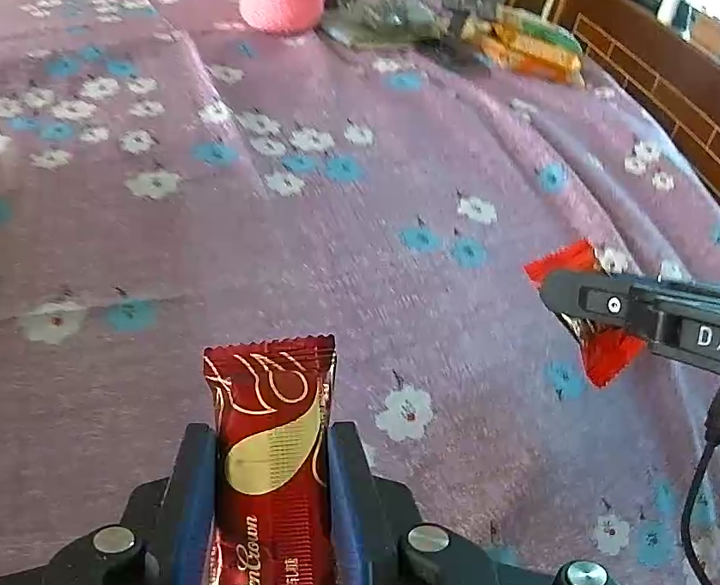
Question: Which of the spot at pixel x=150, y=528 and the spot at pixel x=428, y=411 is the camera farther from?
Answer: the spot at pixel x=428, y=411

Question: How far does the camera sit from the spot at pixel x=93, y=219 in m? Round it.
Answer: around 0.22 m

Question: What's the depth to the spot at pixel x=651, y=428 in m? Round it.
Answer: around 0.23 m

Question: is the spot at pixel x=229, y=546 more distant from the lens than the spot at pixel x=588, y=382
Answer: no

Question: distance from camera to the spot at pixel x=234, y=191 in m? Round it.
Answer: around 0.26 m

